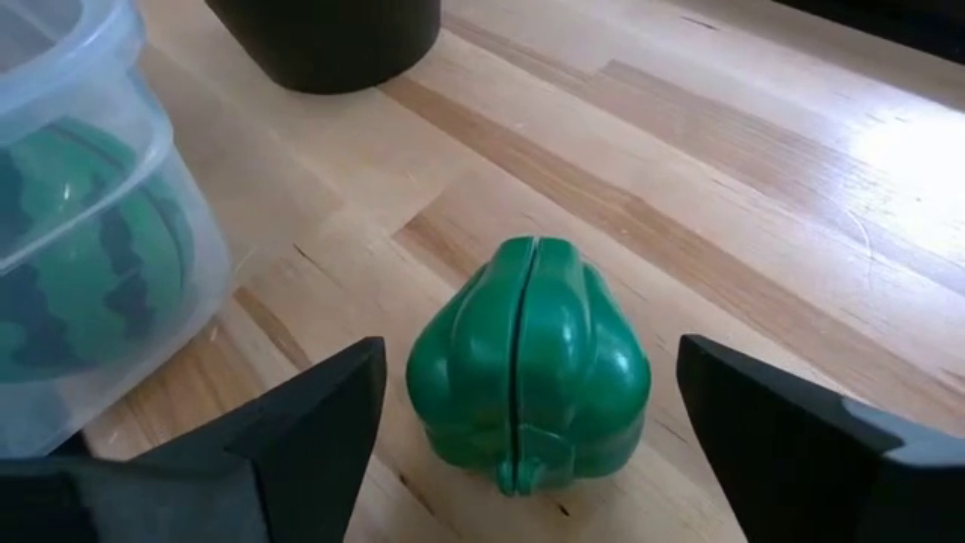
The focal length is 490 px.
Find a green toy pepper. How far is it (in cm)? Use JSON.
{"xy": [525, 382], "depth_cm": 8.4}
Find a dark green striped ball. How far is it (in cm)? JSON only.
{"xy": [83, 279], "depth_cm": 9.7}
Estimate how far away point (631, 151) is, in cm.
16.8
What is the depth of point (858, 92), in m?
0.17
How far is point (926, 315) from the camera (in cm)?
13.0
